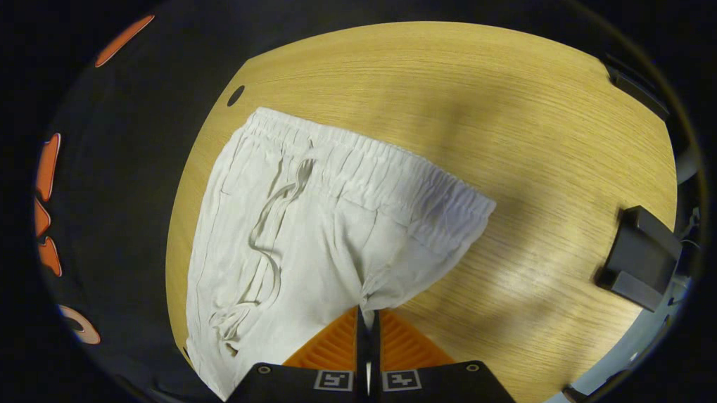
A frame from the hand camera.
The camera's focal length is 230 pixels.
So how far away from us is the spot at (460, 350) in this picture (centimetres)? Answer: 10.2 cm.
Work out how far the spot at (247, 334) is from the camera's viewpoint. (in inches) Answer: 7.5 in.
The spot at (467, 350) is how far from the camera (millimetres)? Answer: 100 mm.
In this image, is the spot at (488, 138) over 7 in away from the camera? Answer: Nope.
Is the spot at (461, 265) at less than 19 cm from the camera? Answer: Yep.
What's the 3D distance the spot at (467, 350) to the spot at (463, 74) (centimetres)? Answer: 23.3 cm.
